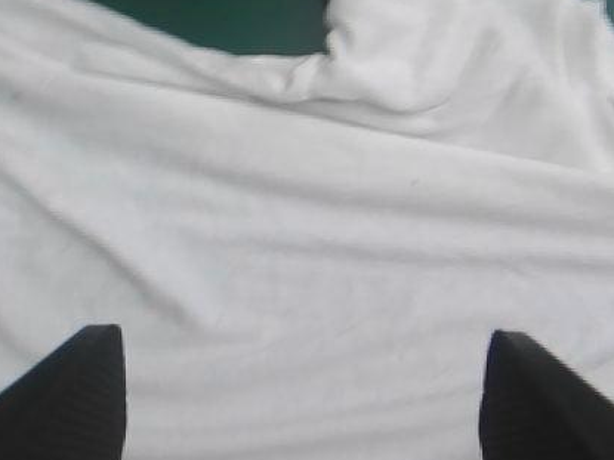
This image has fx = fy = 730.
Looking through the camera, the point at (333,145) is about 15.0 inches away.
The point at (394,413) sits 14.2 inches from the camera.
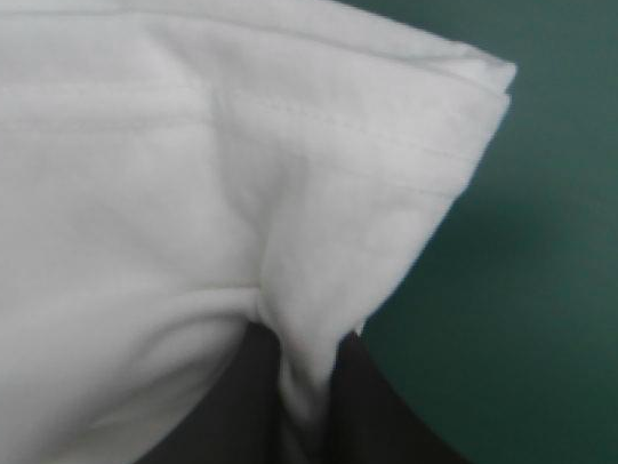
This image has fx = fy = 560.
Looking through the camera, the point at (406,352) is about 5.6 inches away.
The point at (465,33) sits 4.6 inches from the camera.
